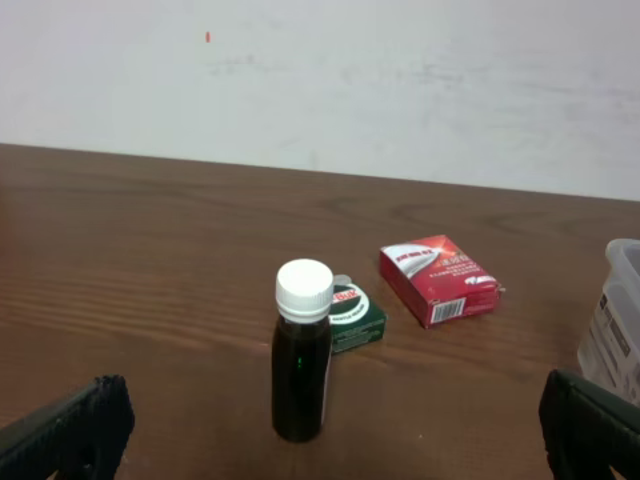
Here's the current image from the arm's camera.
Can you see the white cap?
Yes

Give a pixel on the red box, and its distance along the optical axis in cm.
(436,282), 35.7 cm

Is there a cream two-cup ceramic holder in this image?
No

